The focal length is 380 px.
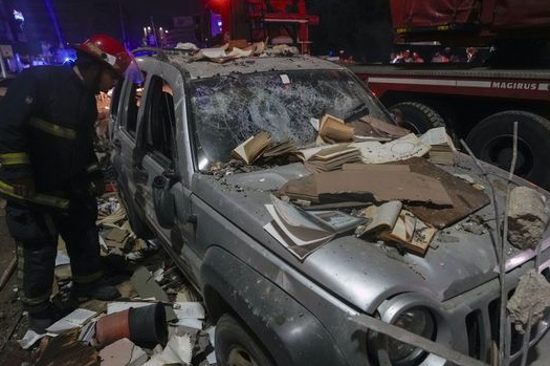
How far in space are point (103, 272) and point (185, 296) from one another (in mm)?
963

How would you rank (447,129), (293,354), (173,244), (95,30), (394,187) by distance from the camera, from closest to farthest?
1. (293,354)
2. (394,187)
3. (173,244)
4. (447,129)
5. (95,30)

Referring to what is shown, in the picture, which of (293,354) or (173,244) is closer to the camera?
(293,354)

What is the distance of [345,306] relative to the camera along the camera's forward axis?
1.42 metres

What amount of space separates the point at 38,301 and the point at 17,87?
1.64 metres

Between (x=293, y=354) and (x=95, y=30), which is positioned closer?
(x=293, y=354)

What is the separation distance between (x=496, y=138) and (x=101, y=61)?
14.2 feet

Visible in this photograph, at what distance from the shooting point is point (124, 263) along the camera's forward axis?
13.2 feet

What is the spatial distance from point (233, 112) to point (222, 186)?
0.74 meters

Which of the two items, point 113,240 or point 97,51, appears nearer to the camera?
point 97,51

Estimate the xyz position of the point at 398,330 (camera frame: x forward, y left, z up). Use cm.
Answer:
(122, -41, -49)

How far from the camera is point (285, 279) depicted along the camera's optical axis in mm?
1651

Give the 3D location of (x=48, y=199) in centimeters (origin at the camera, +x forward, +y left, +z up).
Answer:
(302, 176, -14)

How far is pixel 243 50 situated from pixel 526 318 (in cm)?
311

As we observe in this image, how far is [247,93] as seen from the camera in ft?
9.45

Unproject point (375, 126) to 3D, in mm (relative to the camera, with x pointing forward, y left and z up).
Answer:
(2991, -793, 437)

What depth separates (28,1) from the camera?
68.8 m

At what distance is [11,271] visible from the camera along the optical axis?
3960 mm

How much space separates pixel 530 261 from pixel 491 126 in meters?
3.36

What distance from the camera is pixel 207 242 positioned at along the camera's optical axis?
87.3 inches

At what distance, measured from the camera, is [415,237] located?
1660 millimetres

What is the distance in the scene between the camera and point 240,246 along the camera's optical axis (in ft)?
6.26

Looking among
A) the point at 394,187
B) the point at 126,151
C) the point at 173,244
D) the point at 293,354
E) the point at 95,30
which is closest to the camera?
the point at 293,354
